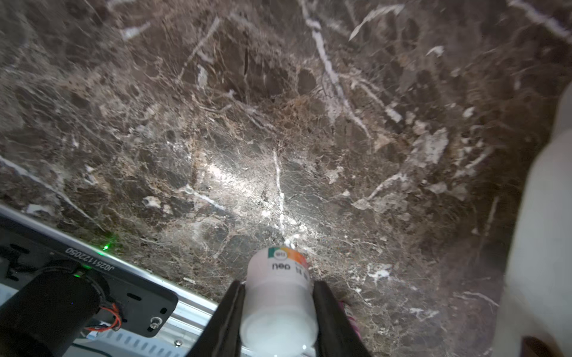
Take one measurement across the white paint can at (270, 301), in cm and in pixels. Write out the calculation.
Real span ≈ 2.7 cm
Opposite edges: (243, 301), (313, 301)
Span in the image = 313 - 243 = 70 px
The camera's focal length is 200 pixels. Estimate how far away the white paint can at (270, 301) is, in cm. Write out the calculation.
Depth = focal length × real span / span in the image = 200 × 2.7 / 70 = 7.7 cm
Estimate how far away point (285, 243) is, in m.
0.213
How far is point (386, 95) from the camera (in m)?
0.163
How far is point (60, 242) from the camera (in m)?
0.196
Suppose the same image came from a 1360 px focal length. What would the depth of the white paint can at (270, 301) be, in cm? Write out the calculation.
Depth = focal length × real span / span in the image = 1360 × 2.7 / 70 = 52.5 cm
